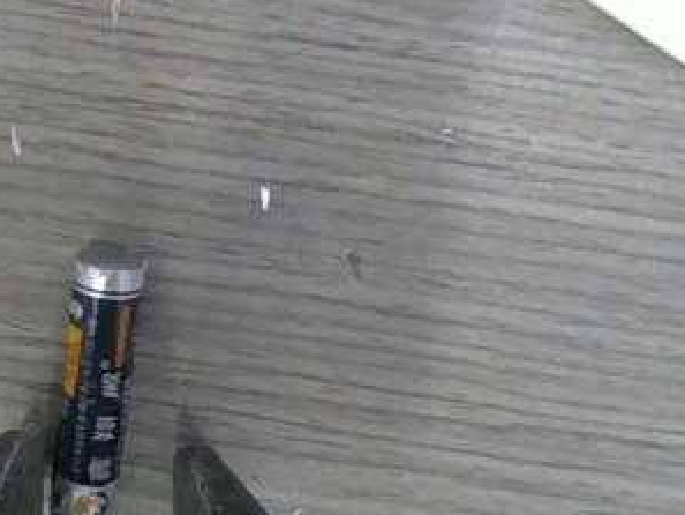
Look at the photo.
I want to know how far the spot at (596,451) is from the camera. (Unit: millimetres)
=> Maybe 156 millimetres.
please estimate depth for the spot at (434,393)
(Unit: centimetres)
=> Looks like 15.0 centimetres.
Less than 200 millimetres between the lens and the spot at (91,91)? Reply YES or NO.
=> YES
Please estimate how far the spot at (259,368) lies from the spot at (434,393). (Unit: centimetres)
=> approx 2.6 centimetres
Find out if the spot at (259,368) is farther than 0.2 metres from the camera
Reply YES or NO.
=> NO
